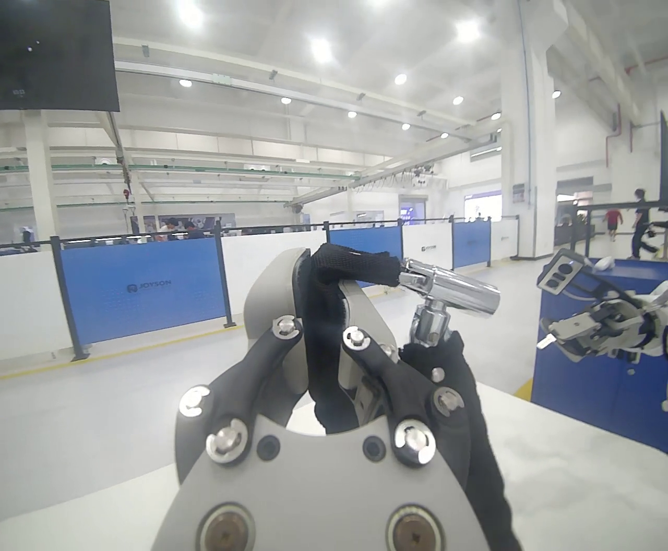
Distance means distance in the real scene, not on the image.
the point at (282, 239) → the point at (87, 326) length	7 ft
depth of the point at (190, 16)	9 ft
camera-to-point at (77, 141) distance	15 ft
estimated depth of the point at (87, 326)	8 ft
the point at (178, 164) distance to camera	18 ft
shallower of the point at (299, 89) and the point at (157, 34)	The point at (157, 34)
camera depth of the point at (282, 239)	11 ft
